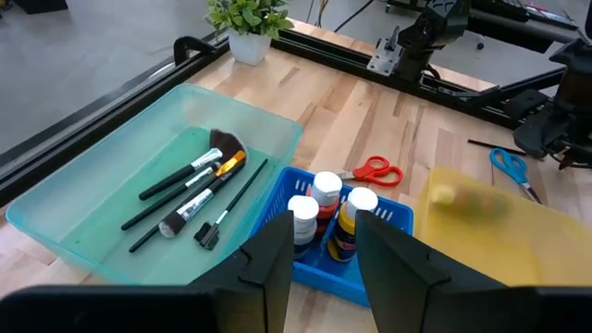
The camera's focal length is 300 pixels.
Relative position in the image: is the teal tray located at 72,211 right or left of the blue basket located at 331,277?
left
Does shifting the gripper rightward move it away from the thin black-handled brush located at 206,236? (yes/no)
yes
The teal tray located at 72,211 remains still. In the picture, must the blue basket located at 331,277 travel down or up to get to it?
up
